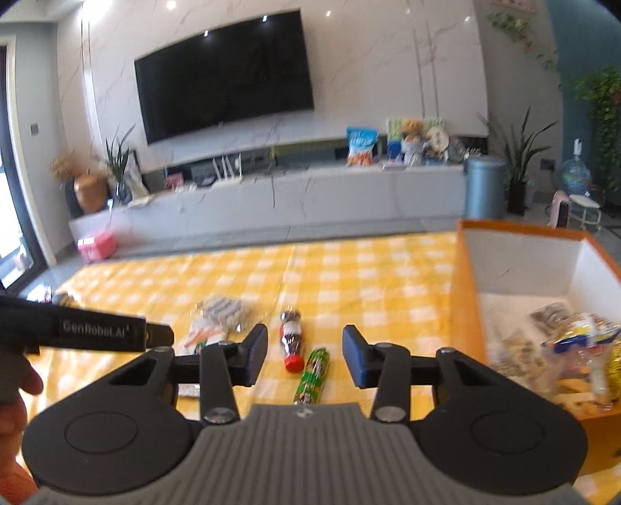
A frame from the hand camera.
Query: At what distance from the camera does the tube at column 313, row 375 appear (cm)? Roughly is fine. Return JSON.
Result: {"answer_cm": 28}
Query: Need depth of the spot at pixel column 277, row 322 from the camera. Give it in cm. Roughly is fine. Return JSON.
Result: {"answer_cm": 39}
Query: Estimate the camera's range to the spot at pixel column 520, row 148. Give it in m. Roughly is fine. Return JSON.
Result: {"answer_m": 1.52}
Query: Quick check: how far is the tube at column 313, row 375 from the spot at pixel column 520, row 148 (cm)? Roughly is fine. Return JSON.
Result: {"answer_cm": 215}
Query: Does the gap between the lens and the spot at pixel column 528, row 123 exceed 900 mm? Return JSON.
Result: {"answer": true}
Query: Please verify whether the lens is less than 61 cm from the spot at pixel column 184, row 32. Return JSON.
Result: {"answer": false}
